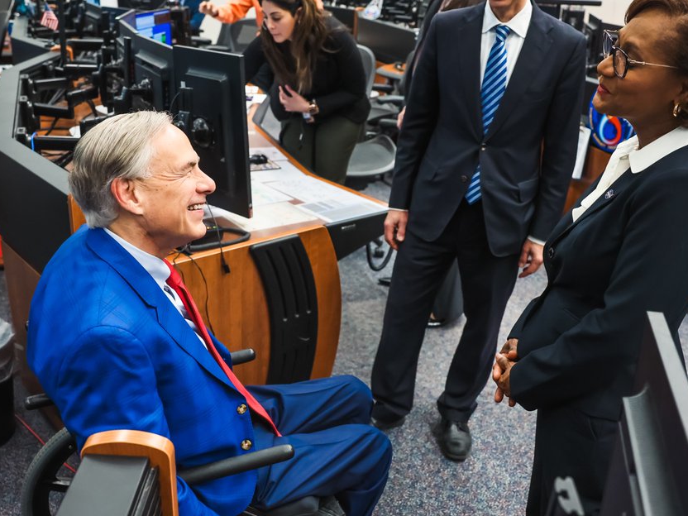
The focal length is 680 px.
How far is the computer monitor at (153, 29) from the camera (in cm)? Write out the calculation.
Edge pixels: (135, 27), (171, 27)
Actual size ≈ 17.6 cm
Apparent size = 171 - 135 = 36 px
Depth = focal length × actual size / apparent size = 680 × 17.6 / 36 = 332.4 cm
